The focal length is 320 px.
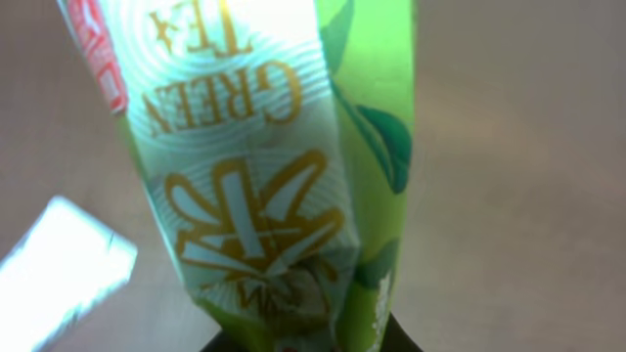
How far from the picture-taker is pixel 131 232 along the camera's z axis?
0.283 m

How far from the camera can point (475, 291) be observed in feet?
1.076

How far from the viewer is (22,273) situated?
228mm

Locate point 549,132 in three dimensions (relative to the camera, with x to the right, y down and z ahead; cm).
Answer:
(32.3, -5.7, 42.5)

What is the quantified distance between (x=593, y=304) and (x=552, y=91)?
0.276 meters

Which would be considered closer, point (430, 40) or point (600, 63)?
point (430, 40)

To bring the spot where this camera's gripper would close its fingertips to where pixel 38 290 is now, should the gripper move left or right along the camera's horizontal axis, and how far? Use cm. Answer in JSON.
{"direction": "left", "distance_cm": 19.6}

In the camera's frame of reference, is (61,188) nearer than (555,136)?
Yes

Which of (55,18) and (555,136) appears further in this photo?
(555,136)

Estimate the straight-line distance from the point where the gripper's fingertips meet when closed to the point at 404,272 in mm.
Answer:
253

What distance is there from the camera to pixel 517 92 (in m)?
0.430

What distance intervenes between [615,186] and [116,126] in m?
0.608

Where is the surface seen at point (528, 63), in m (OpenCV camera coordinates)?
(0.311, -0.159, 0.447)

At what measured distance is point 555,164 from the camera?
1.337 feet

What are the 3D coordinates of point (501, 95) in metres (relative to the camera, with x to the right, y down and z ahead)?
(0.258, -0.107, 0.425)

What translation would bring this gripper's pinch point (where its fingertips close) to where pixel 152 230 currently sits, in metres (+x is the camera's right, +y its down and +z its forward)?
(-0.144, 0.016, 0.193)

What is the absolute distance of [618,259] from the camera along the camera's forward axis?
37.7cm

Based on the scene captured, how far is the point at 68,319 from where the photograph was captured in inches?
9.95

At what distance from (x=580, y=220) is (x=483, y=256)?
153 millimetres

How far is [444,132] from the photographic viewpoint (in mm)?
390

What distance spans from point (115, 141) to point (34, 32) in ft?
0.506

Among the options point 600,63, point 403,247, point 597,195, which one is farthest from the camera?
point 600,63

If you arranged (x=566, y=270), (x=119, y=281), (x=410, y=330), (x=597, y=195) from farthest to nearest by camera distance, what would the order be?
1. (x=597, y=195)
2. (x=566, y=270)
3. (x=410, y=330)
4. (x=119, y=281)

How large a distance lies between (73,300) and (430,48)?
470 mm

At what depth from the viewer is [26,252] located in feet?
0.762

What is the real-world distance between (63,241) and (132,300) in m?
0.073

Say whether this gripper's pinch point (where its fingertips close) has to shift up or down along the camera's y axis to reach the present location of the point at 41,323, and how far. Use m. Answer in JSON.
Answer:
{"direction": "down", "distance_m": 0.071}
